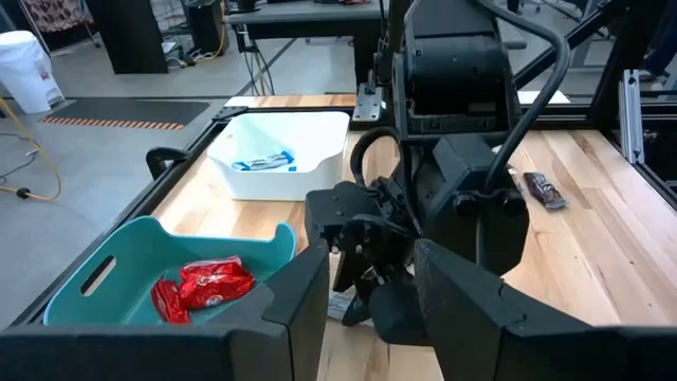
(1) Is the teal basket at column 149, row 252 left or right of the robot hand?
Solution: Left, as far as I can tell.
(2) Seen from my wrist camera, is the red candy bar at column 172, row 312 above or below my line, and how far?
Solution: That's 17.6 cm down, gripper frame.
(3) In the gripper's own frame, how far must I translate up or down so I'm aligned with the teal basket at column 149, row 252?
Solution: Shift 14.1 cm down.
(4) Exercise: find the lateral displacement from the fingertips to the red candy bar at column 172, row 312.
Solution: Something like 18.2 cm left.
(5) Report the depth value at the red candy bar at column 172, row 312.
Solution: 34.5 cm, roughly.
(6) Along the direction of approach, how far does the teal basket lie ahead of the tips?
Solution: Close to 24.6 cm.
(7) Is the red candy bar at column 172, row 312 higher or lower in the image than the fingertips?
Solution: In the image, the red candy bar at column 172, row 312 appears lower than the fingertips.
